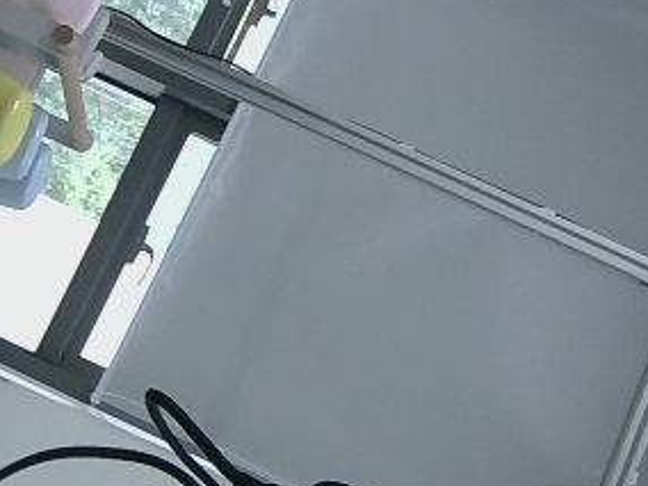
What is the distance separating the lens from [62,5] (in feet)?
2.26

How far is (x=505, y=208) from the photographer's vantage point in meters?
1.47

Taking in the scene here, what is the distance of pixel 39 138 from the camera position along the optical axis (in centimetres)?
75.1

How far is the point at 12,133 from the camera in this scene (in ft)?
2.18

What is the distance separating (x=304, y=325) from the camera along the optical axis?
8.747 feet

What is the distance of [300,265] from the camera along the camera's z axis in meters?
2.69
